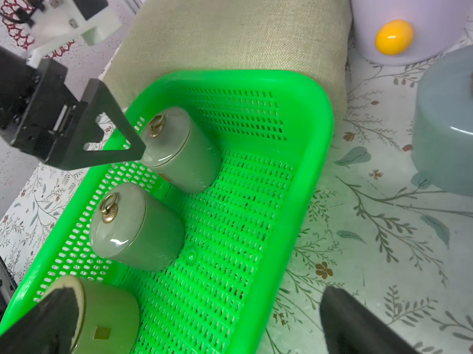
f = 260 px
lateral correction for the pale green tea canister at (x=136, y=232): Left
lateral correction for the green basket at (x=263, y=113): Right
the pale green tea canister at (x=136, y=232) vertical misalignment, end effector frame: Down: 0.102 metres
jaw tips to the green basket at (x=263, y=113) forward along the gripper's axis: 0.228 metres
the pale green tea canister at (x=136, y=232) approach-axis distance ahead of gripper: 0.149 metres
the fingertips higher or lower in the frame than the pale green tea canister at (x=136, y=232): Lower
